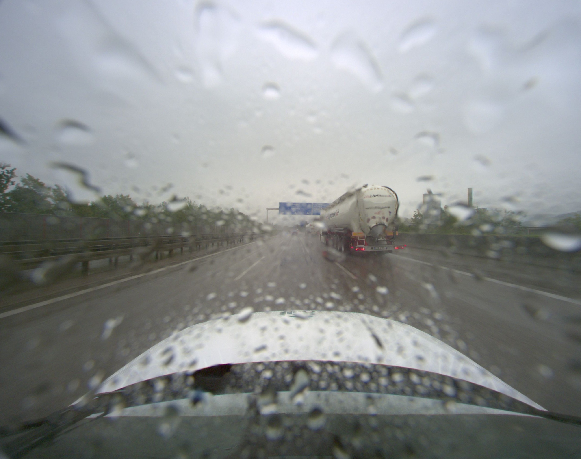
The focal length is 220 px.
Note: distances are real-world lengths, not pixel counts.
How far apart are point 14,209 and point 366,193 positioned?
40.4 m

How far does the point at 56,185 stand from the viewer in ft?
97.4

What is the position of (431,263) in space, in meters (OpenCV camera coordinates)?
(5.86, 1.49, 9.29)

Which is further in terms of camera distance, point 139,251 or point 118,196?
point 118,196

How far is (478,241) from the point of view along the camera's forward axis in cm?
1177

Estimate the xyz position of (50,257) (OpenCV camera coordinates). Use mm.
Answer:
(-7721, 907, 6889)

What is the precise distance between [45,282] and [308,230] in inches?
1695

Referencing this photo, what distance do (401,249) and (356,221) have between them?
235 centimetres

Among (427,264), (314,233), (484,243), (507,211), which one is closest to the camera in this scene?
(427,264)

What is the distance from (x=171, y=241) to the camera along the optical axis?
1608 centimetres

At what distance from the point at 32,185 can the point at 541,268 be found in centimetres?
4509

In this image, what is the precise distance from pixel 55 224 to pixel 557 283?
131 ft

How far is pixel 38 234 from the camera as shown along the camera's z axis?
23705 mm

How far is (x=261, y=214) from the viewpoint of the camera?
6542 centimetres

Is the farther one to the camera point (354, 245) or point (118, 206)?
point (118, 206)

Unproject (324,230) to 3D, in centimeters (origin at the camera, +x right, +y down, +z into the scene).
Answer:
(313, 24, 2262)

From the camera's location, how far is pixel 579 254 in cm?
751

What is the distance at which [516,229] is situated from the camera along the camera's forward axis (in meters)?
17.0

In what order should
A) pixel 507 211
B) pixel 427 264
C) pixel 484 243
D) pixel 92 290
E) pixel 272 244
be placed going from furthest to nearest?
pixel 272 244
pixel 507 211
pixel 484 243
pixel 427 264
pixel 92 290

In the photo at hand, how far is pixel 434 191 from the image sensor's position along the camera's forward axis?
17284 millimetres

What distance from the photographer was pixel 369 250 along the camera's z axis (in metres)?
9.72

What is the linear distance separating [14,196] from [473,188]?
102427 mm

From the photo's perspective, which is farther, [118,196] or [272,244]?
[272,244]
